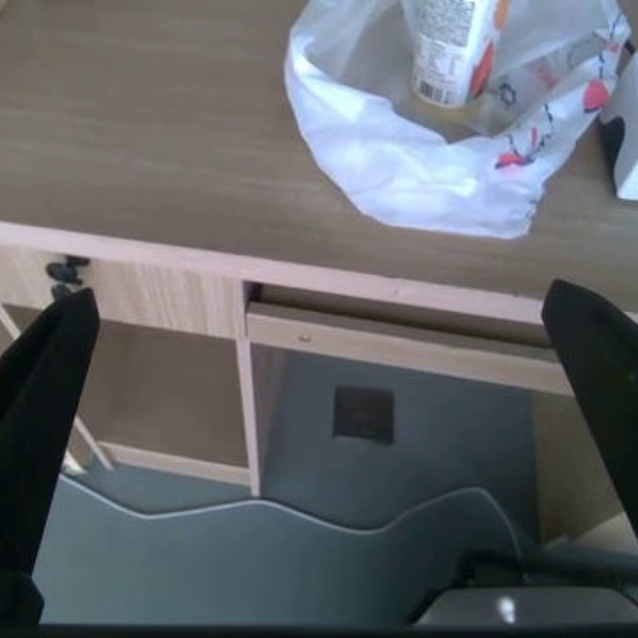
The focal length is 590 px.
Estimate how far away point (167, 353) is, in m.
1.079
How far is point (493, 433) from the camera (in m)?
1.139
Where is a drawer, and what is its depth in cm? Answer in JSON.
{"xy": [160, 298], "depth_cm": 53.8}
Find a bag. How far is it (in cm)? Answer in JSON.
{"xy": [427, 183], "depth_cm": 41.2}
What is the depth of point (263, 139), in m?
0.513
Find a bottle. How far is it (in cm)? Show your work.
Location: (451, 71)
Opposite edges: (415, 52), (492, 62)
Size in pixels = √((492 − 415)² + (62 − 52)²) = 78 px
True size ≈ 6.4 cm
Distance = focal length × true size ÷ size in pixels = 590 × 6.4 ÷ 78 = 48.4 cm
